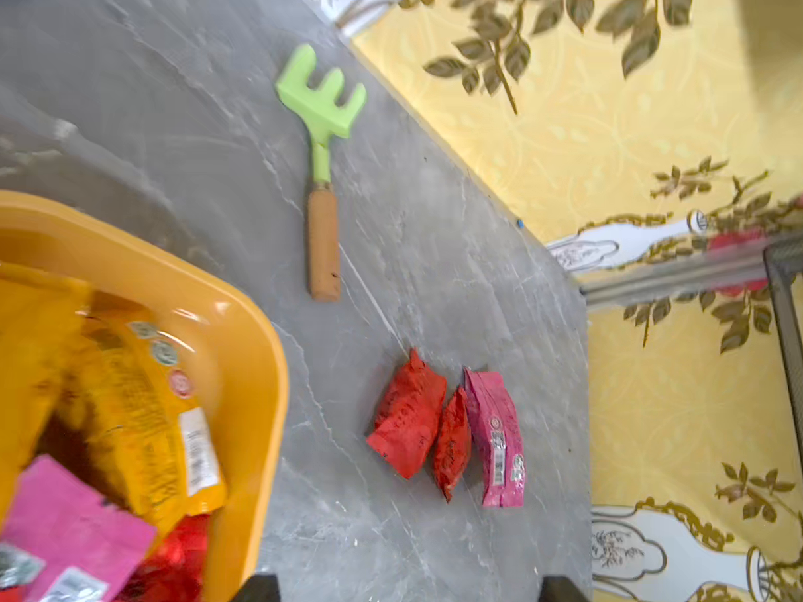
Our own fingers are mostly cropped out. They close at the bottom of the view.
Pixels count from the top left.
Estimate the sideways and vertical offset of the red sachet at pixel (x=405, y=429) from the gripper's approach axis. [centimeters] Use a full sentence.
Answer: The sideways and vertical offset from the gripper's axis to the red sachet at pixel (x=405, y=429) is 0.4 centimeters to the right and 13.4 centimeters down.
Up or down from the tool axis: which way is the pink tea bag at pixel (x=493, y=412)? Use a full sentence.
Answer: In the tool frame, pointing straight at the pink tea bag at pixel (x=493, y=412) requires the gripper to move down.
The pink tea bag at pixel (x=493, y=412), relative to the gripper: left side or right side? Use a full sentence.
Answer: In this image, the pink tea bag at pixel (x=493, y=412) sits on the gripper's right.
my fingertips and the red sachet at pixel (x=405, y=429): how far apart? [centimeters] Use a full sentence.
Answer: The straight-line distance between the gripper tips and the red sachet at pixel (x=405, y=429) is 27.5 centimeters.
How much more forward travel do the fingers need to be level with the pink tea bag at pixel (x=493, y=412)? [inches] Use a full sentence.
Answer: Counting only the direction the gripper points, the pink tea bag at pixel (x=493, y=412) is ahead of the jaw tips by 12.8 inches.
